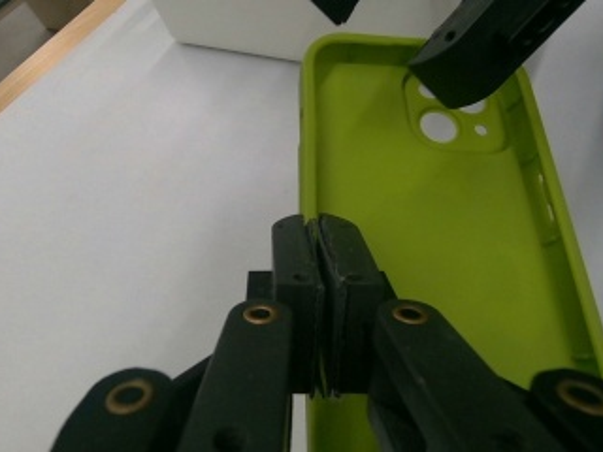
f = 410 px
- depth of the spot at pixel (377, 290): 7 centimeters
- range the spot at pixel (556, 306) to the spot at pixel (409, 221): 4 centimeters
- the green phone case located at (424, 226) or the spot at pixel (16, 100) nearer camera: the green phone case located at (424, 226)
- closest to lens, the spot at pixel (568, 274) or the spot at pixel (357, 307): the spot at pixel (357, 307)
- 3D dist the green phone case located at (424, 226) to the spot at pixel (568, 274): 4 centimeters
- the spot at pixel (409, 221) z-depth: 11 centimeters
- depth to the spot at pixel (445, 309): 10 centimeters
